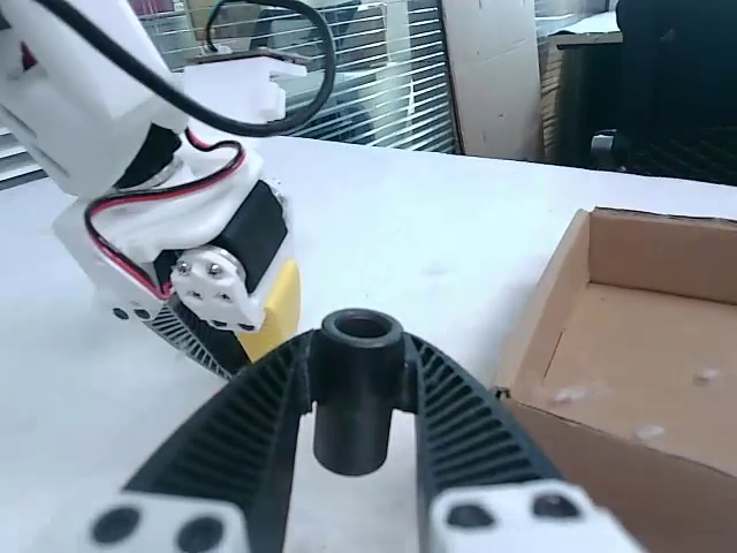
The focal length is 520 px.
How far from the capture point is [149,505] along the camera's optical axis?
0.075 meters

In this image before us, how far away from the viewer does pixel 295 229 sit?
0.383 metres

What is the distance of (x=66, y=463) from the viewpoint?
0.202 m

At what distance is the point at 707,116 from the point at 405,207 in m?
0.441

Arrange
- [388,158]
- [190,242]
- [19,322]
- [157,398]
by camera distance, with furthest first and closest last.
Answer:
1. [388,158]
2. [19,322]
3. [157,398]
4. [190,242]

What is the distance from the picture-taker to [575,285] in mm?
254

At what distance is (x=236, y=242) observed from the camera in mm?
152

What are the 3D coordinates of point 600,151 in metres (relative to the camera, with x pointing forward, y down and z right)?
(0.704, -0.170, 0.300)

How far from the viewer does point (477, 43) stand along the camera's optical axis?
105.8 centimetres

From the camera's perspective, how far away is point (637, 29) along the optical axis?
0.612 metres

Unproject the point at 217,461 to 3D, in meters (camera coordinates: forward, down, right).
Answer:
(0.087, 0.031, -0.027)

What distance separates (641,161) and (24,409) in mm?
696

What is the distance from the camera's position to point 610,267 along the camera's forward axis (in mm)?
265

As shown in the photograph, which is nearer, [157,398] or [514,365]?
[514,365]

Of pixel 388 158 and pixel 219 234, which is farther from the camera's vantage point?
pixel 388 158

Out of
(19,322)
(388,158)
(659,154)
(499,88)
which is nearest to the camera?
(19,322)

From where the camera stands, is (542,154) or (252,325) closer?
(252,325)

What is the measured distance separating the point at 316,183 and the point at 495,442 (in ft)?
1.321

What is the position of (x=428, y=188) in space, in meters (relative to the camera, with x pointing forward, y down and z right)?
(0.435, -0.075, 0.042)

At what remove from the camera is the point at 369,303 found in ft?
0.936

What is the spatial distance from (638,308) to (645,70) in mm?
498

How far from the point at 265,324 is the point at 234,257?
0.030 meters

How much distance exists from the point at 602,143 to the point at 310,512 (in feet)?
2.193
